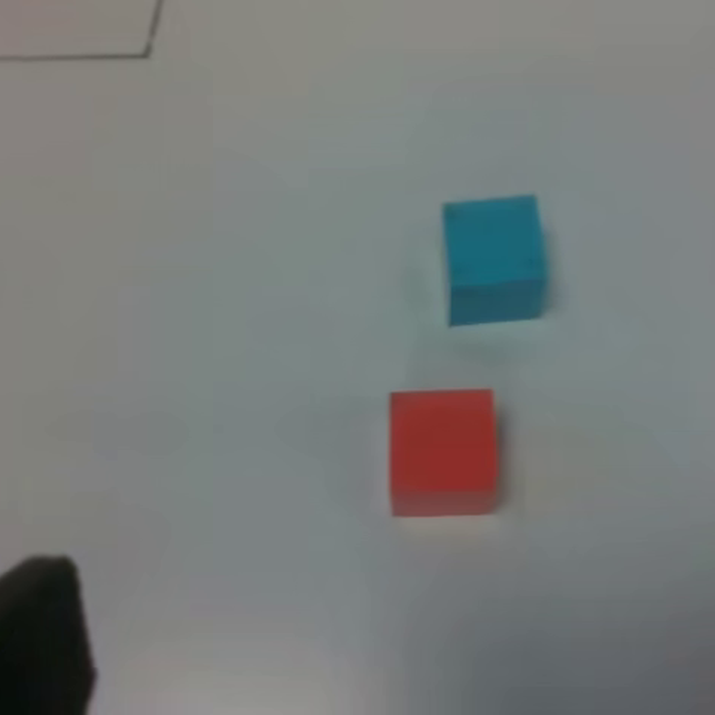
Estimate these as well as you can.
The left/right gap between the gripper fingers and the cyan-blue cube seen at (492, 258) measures 40 mm to the right.
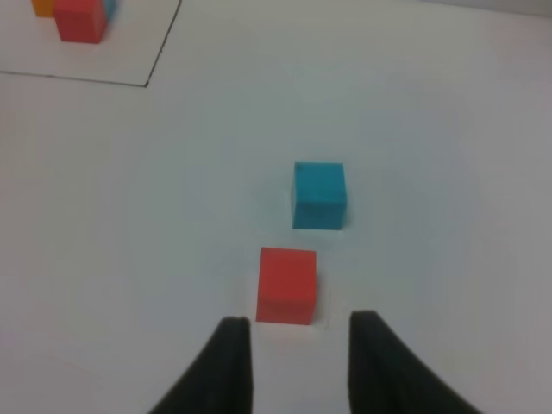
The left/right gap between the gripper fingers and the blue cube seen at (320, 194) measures 39 mm to the right.
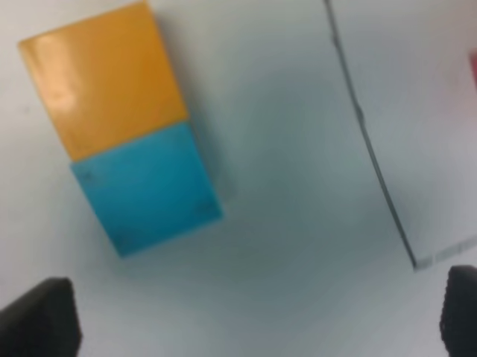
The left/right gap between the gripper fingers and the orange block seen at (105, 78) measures 44 mm to the left.
